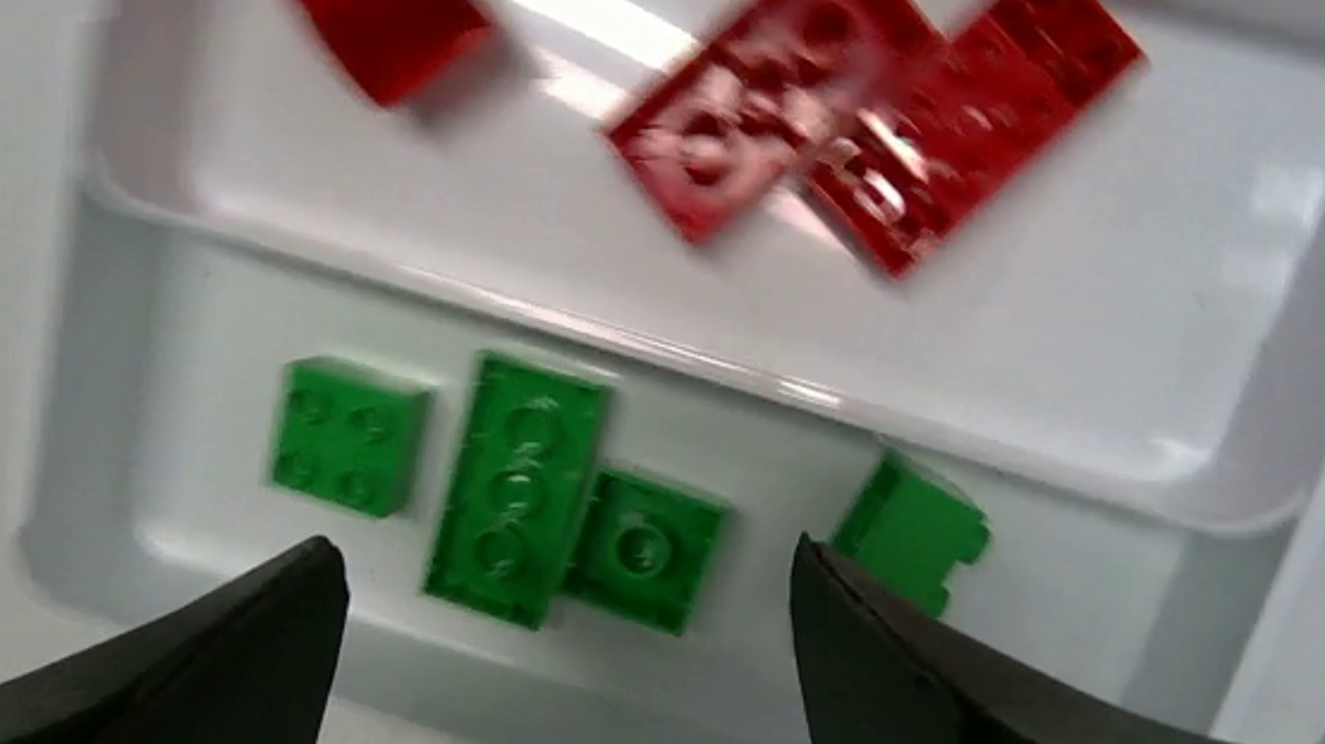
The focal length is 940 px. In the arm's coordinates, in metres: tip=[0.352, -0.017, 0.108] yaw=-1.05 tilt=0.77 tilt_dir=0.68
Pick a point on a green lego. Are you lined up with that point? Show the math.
Green lego: at (352, 424)
Going straight down, the gripper lands at: (628, 483)
Offset right in the picture ≈ -0.065 m
Offset up in the picture ≈ 0.013 m
Picture right, in the arm's axes = (cos(yaw), sin(yaw)) = (cos(-1.05), sin(-1.05)) = (0.498, -0.867)
Picture up, in the arm's axes = (-sin(yaw), cos(yaw)) = (0.867, 0.498)
Move = offset right × picture right + offset up × picture up = -0.065 × (0.498, -0.867) + 0.013 × (0.867, 0.498) = (-0.021, 0.063) m
Target = tip + move = (0.352, -0.017) + (-0.021, 0.063) = (0.331, 0.046) m
Distance to move = √((-0.021)² + 0.063²) = 0.066 m
Lined up (within 0.02 m)? 0.066 ≥ 0.02, so no
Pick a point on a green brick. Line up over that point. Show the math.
Green brick: at (534, 419)
Going straight down, the gripper lands at: (628, 483)
Offset right in the picture ≈ -0.023 m
Offset up in the picture ≈ 0.014 m
Picture right, in the arm's axes = (cos(yaw), sin(yaw)) = (cos(-1.05), sin(-1.05)) = (0.498, -0.867)
Picture up, in the arm's axes = (-sin(yaw), cos(yaw)) = (0.867, 0.498)
Move = offset right × picture right + offset up × picture up = -0.023 × (0.498, -0.867) + 0.014 × (0.867, 0.498) = (0.001, 0.027) m
Target = tip + move = (0.352, -0.017) + (0.001, 0.027) = (0.353, 0.010) m
Distance to move = √(0.001² + 0.027²) = 0.027 m
Already lined up (within 0.02 m)? 0.027 ≥ 0.02, so no
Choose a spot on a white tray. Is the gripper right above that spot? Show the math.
White tray: at (1139, 336)
Going straight down, the gripper lands at: (628, 483)
Offset right in the picture ≈ 0.115 m
Offset up in the picture ≈ 0.036 m
Picture right, in the arm's axes = (cos(yaw), sin(yaw)) = (cos(-1.05), sin(-1.05)) = (0.498, -0.867)
Picture up, in the arm's axes = (-sin(yaw), cos(yaw)) = (0.867, 0.498)
Move = offset right × picture right + offset up × picture up = 0.115 × (0.498, -0.867) + 0.036 × (0.867, 0.498) = (0.088, -0.082) m
Target = tip + move = (0.352, -0.017) + (0.088, -0.082) = (0.440, -0.099) m
Distance to move = √(0.088² + (-0.082)²) = 0.120 m
Lined up (within 0.02 m)? 0.120 ≥ 0.02, so no
